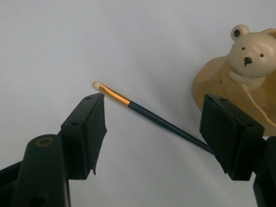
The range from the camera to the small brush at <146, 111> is 19 centimeters.
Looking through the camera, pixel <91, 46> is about 21 centimeters away.
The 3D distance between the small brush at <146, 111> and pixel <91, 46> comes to 9 centimeters.
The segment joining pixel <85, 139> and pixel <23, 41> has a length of 19 centimeters.
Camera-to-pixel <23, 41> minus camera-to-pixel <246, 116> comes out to 13 centimeters.
